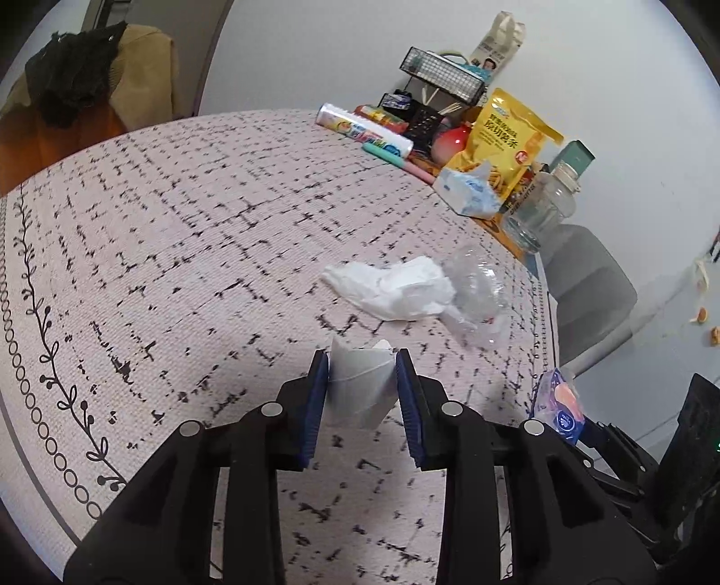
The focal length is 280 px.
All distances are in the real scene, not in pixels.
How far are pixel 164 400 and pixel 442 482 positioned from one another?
0.186m

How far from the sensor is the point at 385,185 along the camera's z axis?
41.6 centimetres

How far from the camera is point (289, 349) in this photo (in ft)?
0.578

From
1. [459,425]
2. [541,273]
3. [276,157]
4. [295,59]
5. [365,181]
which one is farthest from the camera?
[295,59]

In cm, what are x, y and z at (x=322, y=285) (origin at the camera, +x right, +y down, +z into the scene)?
(-3.0, -0.2, 22.5)

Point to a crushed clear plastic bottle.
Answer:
(477, 293)

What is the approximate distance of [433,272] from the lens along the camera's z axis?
22.2 cm

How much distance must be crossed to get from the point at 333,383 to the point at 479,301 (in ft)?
0.500

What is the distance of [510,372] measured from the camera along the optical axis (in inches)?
10.33

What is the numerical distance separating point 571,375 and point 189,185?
139.0 cm

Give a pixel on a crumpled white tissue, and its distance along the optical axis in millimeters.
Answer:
(396,288), 192 millimeters

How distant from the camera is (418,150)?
705mm

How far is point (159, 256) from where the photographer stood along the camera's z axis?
16.9 centimetres

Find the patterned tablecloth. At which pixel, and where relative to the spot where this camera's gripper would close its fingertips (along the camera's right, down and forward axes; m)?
[180,252], offset (-0.138, -0.062, 0.050)

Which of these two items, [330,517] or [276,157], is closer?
[330,517]

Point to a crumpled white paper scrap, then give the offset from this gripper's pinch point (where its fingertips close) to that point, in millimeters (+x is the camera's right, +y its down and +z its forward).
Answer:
[360,383], offset (1, 6, -17)

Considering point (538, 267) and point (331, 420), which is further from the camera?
point (538, 267)

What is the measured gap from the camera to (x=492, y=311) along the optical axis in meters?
0.207

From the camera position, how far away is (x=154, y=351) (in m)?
0.130

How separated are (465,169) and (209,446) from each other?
2.316 feet

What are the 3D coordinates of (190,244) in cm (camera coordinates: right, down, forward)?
(-13.5, -3.5, 19.0)
